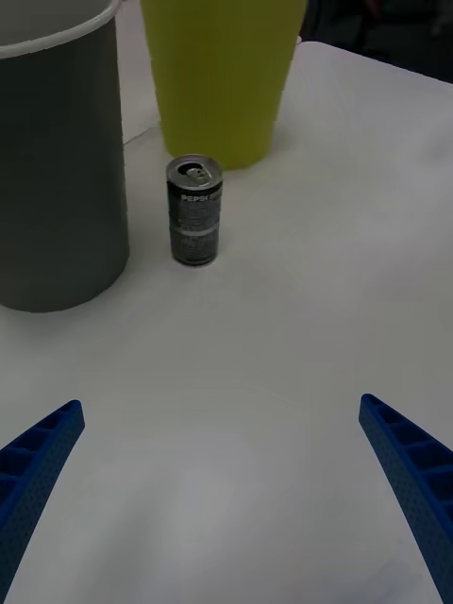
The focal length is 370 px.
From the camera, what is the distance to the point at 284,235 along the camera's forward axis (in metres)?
0.442

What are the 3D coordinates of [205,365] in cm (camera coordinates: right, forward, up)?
(-1.8, 33.7, -5.6)

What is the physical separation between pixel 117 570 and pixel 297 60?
86.8 cm

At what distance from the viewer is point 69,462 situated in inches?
11.12

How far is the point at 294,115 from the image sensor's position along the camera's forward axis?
2.010 feet

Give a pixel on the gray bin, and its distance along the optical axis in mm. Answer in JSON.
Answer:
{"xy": [58, 171], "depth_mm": 250}

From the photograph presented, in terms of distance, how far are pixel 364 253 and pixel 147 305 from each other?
0.837 ft

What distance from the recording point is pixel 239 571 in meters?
0.247

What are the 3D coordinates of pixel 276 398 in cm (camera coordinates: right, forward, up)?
(4.5, 32.1, -8.2)

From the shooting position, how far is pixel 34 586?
23.8 centimetres

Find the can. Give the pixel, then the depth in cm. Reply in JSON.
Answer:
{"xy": [193, 209], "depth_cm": 34.0}

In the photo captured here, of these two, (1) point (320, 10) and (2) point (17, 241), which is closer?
(2) point (17, 241)

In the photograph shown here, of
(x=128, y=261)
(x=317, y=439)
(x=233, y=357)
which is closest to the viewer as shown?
(x=317, y=439)

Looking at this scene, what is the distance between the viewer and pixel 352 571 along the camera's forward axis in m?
0.250

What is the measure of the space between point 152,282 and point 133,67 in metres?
0.512

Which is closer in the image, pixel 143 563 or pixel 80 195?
pixel 143 563

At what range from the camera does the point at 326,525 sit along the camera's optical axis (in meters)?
0.266

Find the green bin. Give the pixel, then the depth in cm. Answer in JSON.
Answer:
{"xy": [221, 75], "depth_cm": 40.3}

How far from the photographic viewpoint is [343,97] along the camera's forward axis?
0.662 m

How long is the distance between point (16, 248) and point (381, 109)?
0.633m
